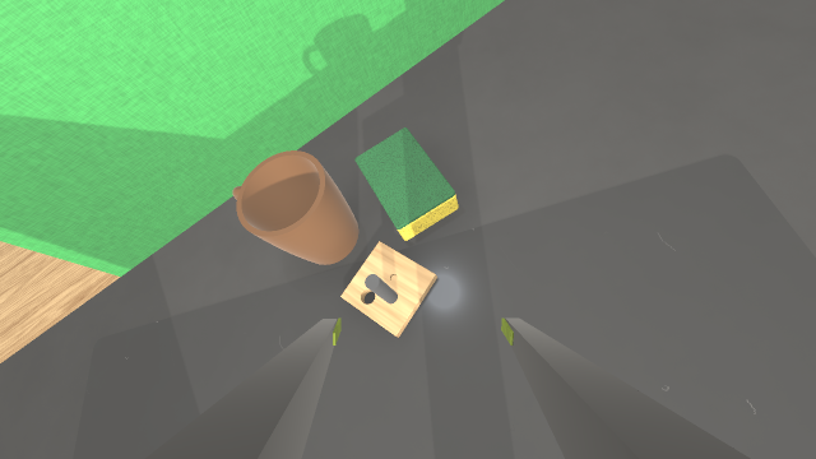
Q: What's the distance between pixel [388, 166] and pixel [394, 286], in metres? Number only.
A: 0.122
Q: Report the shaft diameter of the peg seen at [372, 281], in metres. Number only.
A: 0.013
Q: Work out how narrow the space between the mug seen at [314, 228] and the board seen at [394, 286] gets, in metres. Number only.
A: 0.024
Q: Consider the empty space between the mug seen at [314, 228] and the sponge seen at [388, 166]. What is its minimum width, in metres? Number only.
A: 0.029
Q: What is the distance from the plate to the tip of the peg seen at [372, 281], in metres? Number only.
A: 0.055
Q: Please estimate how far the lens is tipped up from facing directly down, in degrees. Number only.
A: 28
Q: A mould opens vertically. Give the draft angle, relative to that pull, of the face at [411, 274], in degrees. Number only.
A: 90
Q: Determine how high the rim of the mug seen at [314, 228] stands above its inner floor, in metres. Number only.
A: 0.096
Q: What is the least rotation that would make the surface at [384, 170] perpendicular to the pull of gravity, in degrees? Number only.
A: 0
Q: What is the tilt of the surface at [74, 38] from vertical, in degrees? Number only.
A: 0
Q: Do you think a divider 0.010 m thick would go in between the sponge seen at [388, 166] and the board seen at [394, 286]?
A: yes
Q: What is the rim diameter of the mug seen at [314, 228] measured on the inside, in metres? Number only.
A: 0.074
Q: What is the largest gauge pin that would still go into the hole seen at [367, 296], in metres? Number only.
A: 0.015
